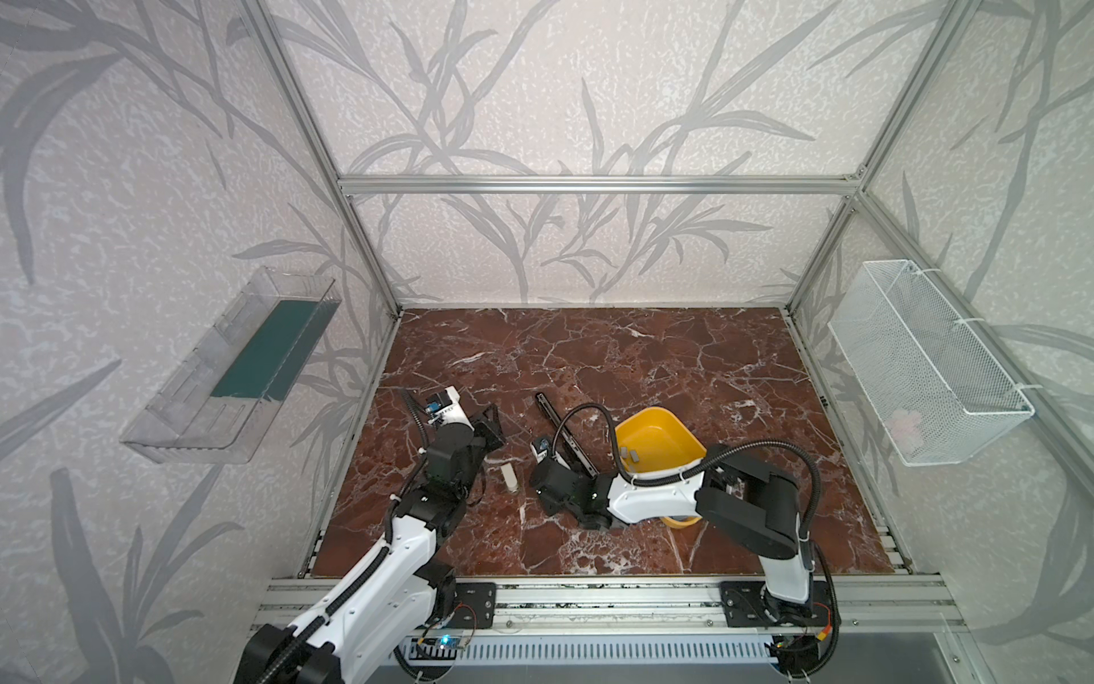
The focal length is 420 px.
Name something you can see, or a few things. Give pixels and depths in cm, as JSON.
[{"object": "white wire basket", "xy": [929, 404], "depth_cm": 78.2}]
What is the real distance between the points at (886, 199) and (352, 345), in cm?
130.1
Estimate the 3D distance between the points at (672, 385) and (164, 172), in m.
1.01
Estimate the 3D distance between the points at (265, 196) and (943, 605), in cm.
145.7
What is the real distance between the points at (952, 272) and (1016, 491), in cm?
37.7
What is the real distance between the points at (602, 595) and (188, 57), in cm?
109.4
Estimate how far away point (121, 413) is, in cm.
53.0
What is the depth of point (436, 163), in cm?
94.6
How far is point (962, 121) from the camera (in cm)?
74.1
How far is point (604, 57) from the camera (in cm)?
79.2
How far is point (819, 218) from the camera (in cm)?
106.6
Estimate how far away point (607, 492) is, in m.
0.65
